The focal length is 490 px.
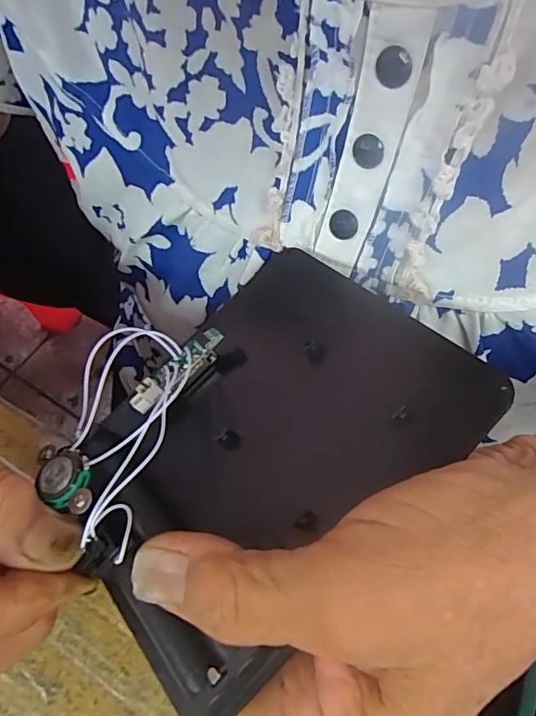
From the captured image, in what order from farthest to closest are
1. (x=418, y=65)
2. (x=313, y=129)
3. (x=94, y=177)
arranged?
(x=94, y=177) → (x=313, y=129) → (x=418, y=65)

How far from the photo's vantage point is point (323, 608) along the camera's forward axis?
0.10m

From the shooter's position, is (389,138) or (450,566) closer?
(450,566)

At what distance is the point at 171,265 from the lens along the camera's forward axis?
0.25 m

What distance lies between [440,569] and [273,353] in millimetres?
112

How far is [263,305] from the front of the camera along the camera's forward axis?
20.1 cm

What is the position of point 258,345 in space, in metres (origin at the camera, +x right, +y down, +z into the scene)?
(-0.003, -0.005, 0.197)

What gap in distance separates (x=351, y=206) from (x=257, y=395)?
0.08 metres

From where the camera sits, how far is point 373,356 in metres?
0.18

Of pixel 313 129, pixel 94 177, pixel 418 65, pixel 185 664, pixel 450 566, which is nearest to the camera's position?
pixel 450 566

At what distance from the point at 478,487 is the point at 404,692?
48 mm

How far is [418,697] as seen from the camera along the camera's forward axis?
3.97 inches

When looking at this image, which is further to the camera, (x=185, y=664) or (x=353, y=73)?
(x=353, y=73)

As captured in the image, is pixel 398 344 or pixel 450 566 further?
pixel 398 344

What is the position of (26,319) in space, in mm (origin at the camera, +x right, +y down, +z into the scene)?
(-542, -83, 1167)

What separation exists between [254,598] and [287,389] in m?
0.09

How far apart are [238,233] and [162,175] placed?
0.04 m

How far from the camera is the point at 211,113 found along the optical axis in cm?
19.6

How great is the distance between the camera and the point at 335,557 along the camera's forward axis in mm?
105

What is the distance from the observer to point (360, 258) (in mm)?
196

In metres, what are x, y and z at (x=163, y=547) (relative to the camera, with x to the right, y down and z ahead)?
(-0.028, 0.051, 0.132)

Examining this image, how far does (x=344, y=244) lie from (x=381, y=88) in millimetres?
56

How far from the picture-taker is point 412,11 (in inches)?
5.73
